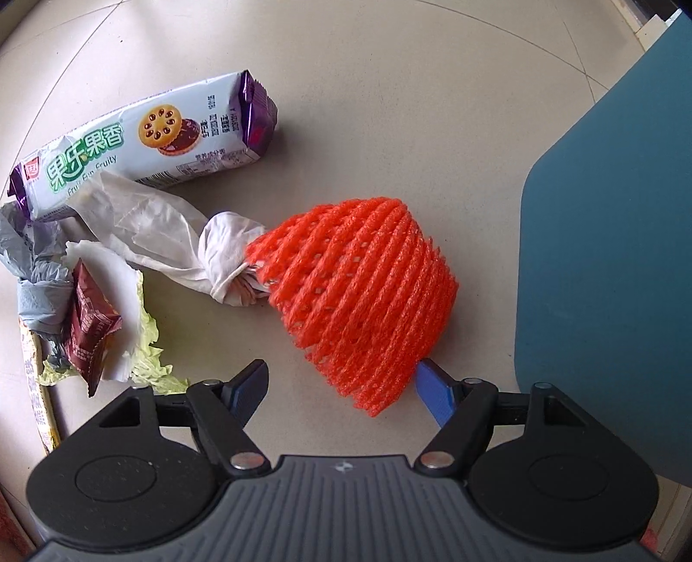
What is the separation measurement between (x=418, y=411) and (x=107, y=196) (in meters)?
0.22

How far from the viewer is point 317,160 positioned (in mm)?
194

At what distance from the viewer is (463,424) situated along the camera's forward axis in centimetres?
7.4

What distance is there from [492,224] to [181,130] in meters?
0.20

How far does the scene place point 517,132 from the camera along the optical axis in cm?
21.0

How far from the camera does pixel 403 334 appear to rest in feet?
0.45

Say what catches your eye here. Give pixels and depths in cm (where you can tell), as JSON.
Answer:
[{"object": "biscuit wrapper", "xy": [143, 143], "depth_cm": 13.7}, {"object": "ribbed orange foam net", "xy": [368, 294]}, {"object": "glossy tile floor", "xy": [389, 108], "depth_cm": 20.3}]

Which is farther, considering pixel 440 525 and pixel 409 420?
pixel 409 420

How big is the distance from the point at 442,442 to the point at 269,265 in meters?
0.09

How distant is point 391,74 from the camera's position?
208mm

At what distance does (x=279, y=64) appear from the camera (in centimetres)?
20.3

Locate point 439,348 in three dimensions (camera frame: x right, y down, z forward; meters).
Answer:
(0.057, 0.036, 0.185)

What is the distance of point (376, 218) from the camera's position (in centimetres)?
14.4

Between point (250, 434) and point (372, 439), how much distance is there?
0.237 feet

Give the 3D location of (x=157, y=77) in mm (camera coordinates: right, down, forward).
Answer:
(-156, -177, 197)

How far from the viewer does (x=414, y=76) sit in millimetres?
209

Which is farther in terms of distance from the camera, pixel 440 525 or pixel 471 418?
pixel 471 418

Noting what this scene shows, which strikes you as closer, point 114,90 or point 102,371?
point 102,371
